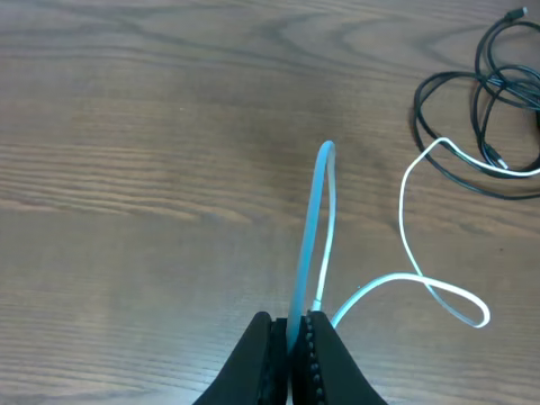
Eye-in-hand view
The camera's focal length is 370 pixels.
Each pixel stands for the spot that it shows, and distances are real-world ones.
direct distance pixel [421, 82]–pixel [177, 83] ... 30.9 centimeters
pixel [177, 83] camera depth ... 46.2 centimeters
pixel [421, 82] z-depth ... 45.6 centimeters
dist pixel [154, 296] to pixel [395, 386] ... 27.5 centimeters
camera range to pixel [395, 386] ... 37.7 centimeters
